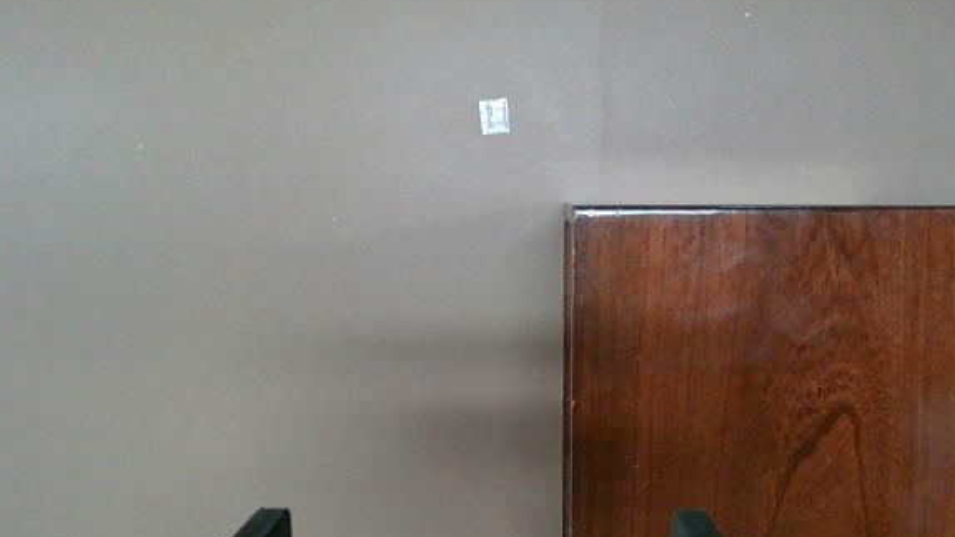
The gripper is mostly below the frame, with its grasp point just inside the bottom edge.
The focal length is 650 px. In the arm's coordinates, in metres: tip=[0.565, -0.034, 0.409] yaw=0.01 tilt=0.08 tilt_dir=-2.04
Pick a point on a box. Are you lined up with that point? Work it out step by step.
Box: at (786, 431)
Where the gripper would land: (530, 284)
Error right in the picture ~ 0.152 m
Error up in the picture ~ -0.055 m
Picture right, in the arm's axes = (cos(yaw), sin(yaw)) = (cos(0.01), sin(0.01)) = (1.000, 0.010)
Picture up, in the arm's axes = (-sin(yaw), cos(yaw)) = (-0.010, 1.000)
Move = error right * picture right + error up * picture up = 0.152 * (1.000, 0.010) + (-0.055) * (-0.010, 1.000) = (0.153, -0.053) m
Target = tip + move = (0.565, -0.034) + (0.153, -0.053) = (0.718, -0.087) m
Distance to move = sqrt(0.153**2 + (-0.053)**2) = 0.162 m
Lined up (within 0.02 m)? 0.162 >= 0.02, so no
